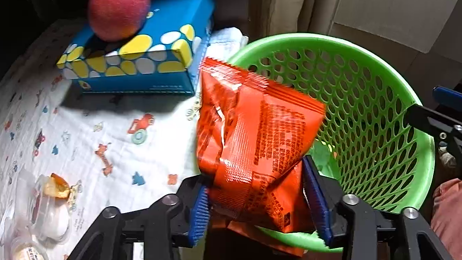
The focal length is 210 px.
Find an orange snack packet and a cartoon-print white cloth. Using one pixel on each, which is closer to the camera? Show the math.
Orange snack packet: pixel (256, 128), depth ≈ 10.4 cm
Cartoon-print white cloth: pixel (126, 149), depth ≈ 22.1 cm
Compare the depths: 10.4 < 22.1
Closer to the camera: orange snack packet
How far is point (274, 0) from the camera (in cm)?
61.7
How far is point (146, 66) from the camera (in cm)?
21.3
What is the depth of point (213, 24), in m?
0.344
